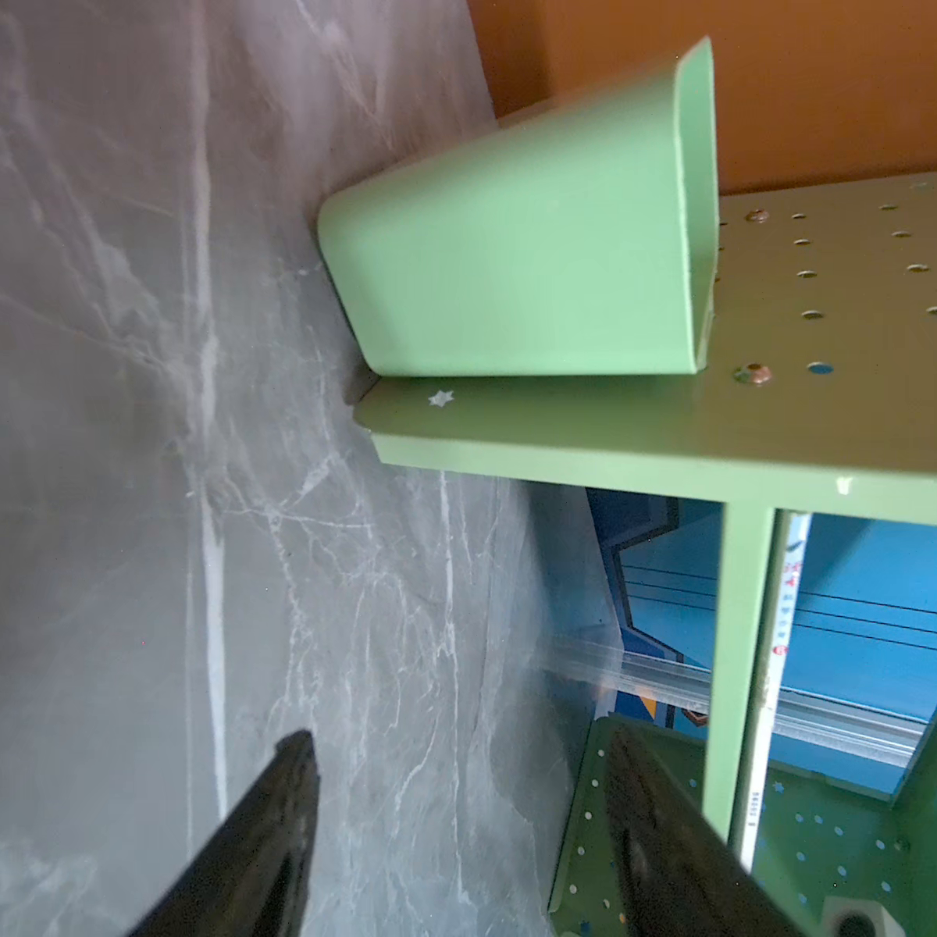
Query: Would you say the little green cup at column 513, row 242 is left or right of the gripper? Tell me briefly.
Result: Confirmed: right.
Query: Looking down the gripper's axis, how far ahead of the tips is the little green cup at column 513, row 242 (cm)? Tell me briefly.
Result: Roughly 7.0 cm ahead of the tips.
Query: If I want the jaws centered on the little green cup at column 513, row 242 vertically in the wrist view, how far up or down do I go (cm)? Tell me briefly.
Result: Around 7.5 cm up, I think.
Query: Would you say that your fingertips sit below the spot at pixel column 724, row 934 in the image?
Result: No.
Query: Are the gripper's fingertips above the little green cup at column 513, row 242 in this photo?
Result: No.
